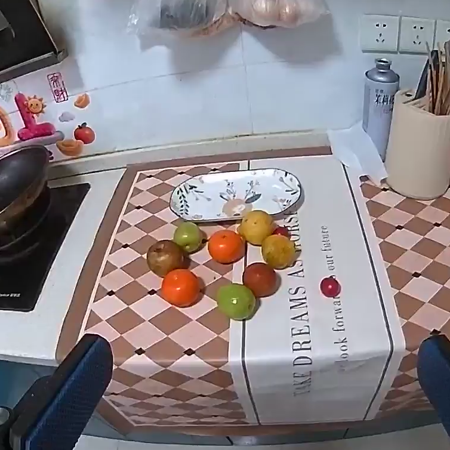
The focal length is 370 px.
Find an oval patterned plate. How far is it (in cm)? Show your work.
Position in the image: (218, 196)
Edges: (170, 201), (301, 188)
Size in the image = sqrt((301 - 170)^2 + (201 - 188)^2) = 132 px
Physical size ≈ 28.4 cm
Distance = focal length * physical size / size in the image = 370 * 28.4 / 132 = 79.6 cm
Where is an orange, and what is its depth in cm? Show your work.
Position in the image: (181, 288)
Edges: (165, 276), (197, 299)
Size in the image = sqrt((197 - 165)^2 + (299 - 276)^2) = 39 px
Physical size ≈ 6.6 cm
Distance = focal length * physical size / size in the image = 370 * 6.6 / 39 = 62.6 cm
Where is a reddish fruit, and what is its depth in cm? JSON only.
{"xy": [330, 288], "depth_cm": 59.9}
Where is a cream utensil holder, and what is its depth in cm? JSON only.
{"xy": [423, 139], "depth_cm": 65.2}
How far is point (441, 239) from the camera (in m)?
0.663
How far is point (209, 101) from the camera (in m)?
0.841
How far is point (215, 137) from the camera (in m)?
0.911
